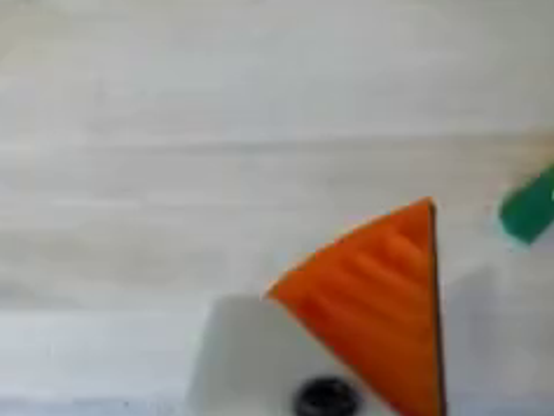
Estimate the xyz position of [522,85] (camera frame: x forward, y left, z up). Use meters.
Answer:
(0.439, -0.130, 0.066)

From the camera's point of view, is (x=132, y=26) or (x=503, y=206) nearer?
(x=503, y=206)

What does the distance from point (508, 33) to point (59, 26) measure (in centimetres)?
26.3

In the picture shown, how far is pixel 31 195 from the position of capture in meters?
0.516

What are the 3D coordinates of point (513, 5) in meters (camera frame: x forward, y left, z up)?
(0.448, -0.128, 0.111)

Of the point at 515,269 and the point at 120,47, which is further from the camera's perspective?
the point at 120,47

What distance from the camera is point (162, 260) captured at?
1.589 feet

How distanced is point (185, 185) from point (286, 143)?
61mm

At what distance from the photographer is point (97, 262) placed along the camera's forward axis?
0.496 meters

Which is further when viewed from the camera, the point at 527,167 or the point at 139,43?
the point at 139,43

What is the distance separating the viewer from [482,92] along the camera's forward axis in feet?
1.459

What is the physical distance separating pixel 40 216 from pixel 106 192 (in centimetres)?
4.0

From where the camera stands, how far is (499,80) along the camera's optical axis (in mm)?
443

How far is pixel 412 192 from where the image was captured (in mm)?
447

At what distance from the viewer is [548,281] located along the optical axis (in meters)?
0.416

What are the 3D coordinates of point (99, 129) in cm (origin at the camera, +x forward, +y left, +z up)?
(51.1, 9.8, 4.5)

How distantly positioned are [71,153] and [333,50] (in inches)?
6.30

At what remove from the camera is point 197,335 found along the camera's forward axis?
470mm

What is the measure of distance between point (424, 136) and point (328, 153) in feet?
0.174

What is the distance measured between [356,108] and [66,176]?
0.556 ft

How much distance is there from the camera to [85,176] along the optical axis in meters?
0.508
